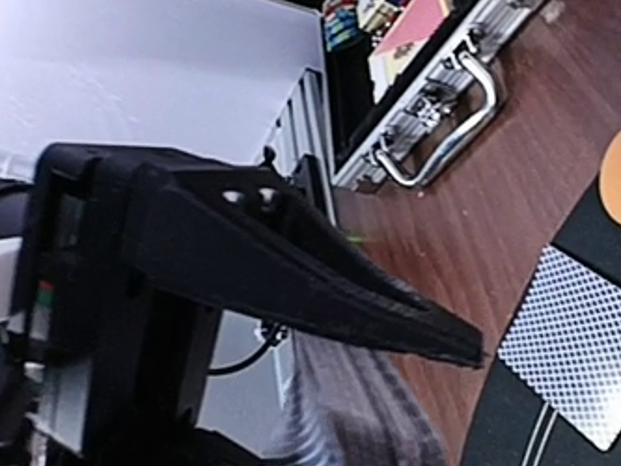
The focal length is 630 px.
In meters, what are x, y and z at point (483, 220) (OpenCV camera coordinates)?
(0.097, -0.006, 0.345)

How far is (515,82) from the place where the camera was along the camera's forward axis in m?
0.340

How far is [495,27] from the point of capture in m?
0.340

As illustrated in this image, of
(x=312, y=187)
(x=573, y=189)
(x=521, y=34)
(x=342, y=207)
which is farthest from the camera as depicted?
(x=312, y=187)

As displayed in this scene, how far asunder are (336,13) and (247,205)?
412mm

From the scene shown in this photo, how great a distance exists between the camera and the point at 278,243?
126 millimetres

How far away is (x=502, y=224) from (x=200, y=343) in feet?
0.667

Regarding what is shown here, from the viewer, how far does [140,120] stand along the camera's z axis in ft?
2.245

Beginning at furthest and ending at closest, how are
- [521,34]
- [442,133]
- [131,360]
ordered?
[442,133] > [521,34] > [131,360]

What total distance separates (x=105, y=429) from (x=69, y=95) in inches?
22.87

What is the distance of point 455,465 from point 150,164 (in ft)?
0.870

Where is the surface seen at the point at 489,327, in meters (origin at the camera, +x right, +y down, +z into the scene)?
(0.093, 0.051, 0.323)

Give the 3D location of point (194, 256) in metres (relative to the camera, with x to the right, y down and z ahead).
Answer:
(-0.023, 0.005, 0.123)

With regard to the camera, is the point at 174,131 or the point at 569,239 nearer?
the point at 569,239

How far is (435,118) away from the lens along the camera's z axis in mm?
378

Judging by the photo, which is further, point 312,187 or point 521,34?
point 312,187

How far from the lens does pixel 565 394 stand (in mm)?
258

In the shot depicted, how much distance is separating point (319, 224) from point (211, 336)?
2.03 inches

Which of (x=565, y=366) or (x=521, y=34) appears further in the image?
(x=521, y=34)

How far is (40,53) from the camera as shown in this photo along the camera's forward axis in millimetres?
599

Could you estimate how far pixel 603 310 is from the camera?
0.818 feet

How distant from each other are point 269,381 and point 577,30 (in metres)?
0.397

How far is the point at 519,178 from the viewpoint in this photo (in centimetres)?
32.3
